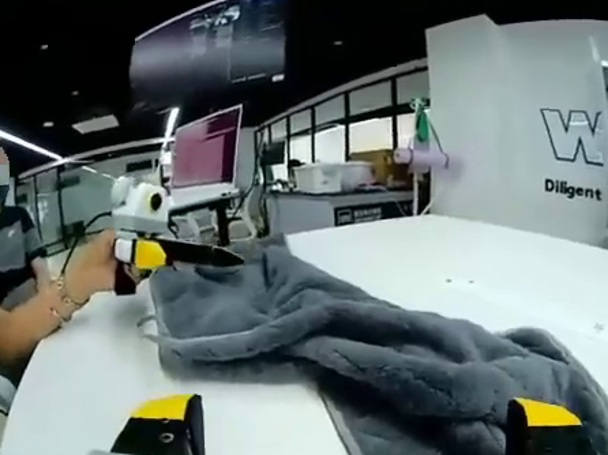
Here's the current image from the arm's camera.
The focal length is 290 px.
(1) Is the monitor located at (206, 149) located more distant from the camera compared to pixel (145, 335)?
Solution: Yes.
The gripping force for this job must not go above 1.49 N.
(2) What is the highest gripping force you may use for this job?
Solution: 1.49 N
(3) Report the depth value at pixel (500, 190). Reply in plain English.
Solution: 213.1 centimeters from the camera.
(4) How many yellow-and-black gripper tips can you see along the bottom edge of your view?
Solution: There are two yellow-and-black tips along the bottom edge.
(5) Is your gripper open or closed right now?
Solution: Your gripper is open.
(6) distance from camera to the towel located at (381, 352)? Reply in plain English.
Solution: I'd say 16.6 centimeters.
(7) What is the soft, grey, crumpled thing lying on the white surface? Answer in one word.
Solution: Towel
